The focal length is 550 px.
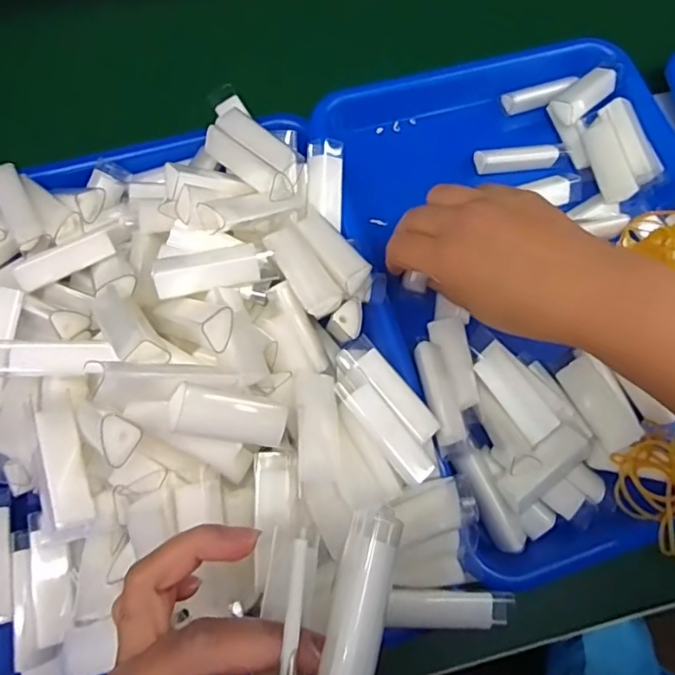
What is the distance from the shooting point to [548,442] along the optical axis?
0.309 m

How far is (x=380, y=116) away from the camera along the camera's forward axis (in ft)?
1.303

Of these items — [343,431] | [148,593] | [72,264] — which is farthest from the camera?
[72,264]

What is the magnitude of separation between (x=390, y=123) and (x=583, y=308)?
8.59 inches

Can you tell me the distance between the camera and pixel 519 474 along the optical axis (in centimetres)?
30.3

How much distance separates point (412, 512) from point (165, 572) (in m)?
0.130

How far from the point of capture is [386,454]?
277 mm

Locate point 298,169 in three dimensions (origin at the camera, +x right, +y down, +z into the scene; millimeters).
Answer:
(-25, -107, 343)

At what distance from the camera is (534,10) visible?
2.232ft

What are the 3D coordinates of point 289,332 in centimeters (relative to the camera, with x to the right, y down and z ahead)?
(-2.7, -0.3, 31.3)

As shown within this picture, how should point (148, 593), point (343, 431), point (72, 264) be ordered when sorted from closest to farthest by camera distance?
point (148, 593) → point (343, 431) → point (72, 264)

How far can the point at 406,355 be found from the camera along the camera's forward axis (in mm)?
325

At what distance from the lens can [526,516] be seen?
307 mm

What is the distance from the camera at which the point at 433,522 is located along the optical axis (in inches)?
10.98

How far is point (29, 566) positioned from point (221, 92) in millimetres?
297

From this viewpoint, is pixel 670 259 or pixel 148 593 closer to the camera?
pixel 148 593

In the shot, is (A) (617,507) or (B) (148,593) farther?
(A) (617,507)

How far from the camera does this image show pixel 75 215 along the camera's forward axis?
32.6cm

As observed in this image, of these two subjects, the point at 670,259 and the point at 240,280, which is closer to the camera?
the point at 240,280

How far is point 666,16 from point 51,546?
814 mm

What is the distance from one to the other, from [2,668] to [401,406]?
0.237 metres

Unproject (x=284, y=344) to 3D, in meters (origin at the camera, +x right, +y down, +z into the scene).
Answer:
(-0.030, 0.004, 0.310)

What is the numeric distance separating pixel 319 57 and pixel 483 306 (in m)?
0.553
